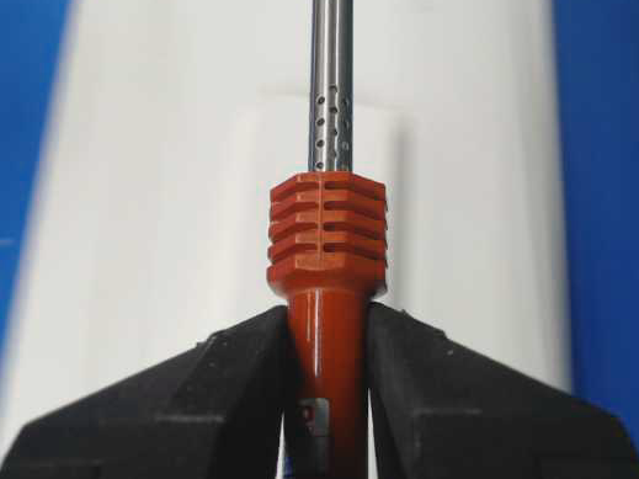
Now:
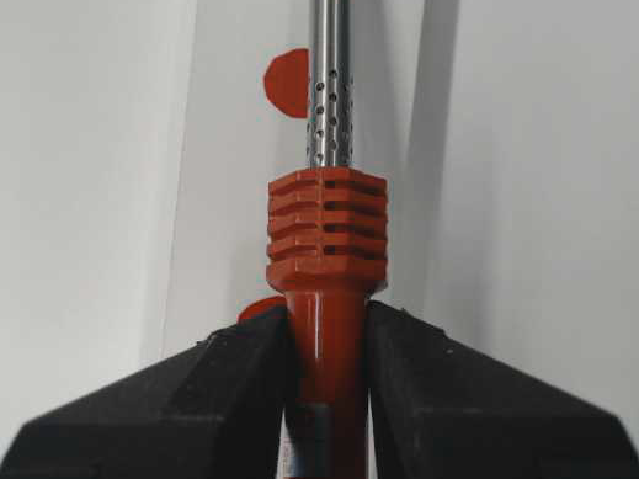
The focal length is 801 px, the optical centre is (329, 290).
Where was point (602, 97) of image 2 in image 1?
[522, 338]
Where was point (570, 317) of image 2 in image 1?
out of view
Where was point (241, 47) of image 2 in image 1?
hidden
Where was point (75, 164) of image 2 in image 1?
hidden
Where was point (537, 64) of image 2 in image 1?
[476, 320]
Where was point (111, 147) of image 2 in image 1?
hidden
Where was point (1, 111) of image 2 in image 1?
[131, 370]
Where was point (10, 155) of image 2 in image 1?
hidden
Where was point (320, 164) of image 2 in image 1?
moved
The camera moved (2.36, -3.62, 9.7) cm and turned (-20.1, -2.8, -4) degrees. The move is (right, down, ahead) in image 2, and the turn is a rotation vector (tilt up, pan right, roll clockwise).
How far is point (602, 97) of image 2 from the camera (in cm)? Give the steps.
Same point in image 1: (522, 338)
Lens distortion: small
Corrected for the turn = (522, 338) rotated by (20.1, 2.8, 4) degrees = (579, 65)
Parallax in y = 65 - 97 = -32 px
Pixels from centre = 65 - 290 = -225 px
Depth = (focal length * move down - pixels from centre * move ahead) / parallax = (801 * (-3.62) - (-225) * 9.7) / (-32) = (-2899.62 - (-2182.5)) / (-32) = -717.12 / (-32) = 22.4 cm
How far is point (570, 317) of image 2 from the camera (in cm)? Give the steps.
Same point in image 1: out of view, so can't triangulate
Depth ≈ 22.5 cm
